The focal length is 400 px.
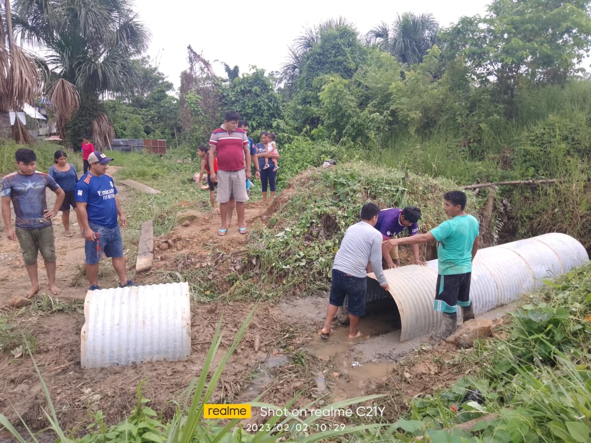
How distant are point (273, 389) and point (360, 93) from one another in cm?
1256

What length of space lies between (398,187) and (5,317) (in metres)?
6.02

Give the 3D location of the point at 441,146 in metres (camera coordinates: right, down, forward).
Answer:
(3.80, -1.96, 10.49)

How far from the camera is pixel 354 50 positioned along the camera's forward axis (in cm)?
2052

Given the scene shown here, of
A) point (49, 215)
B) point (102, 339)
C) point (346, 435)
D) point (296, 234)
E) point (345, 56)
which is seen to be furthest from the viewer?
point (345, 56)

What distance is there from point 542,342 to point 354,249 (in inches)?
76.7

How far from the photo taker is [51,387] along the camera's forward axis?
12.1 ft

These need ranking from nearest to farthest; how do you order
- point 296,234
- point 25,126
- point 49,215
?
point 49,215 → point 296,234 → point 25,126

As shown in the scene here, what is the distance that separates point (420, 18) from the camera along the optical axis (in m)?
23.4

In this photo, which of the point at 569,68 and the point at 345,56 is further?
the point at 345,56

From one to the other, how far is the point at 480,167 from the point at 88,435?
9172 millimetres

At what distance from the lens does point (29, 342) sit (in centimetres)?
427

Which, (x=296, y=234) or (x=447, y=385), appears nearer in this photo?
(x=447, y=385)

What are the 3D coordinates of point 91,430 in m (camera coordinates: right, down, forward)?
(-1.63, 1.67, 3.22)

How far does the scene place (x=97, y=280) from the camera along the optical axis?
6285 mm

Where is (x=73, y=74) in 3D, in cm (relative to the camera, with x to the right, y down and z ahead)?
(-1111, -736, 2011)

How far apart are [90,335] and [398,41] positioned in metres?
24.6

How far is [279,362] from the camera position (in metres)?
4.41

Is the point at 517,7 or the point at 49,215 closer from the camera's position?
the point at 49,215

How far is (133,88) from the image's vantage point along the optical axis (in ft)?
71.6

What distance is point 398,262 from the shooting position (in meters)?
6.05

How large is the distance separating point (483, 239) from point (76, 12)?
68.9 feet

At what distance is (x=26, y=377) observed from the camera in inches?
151
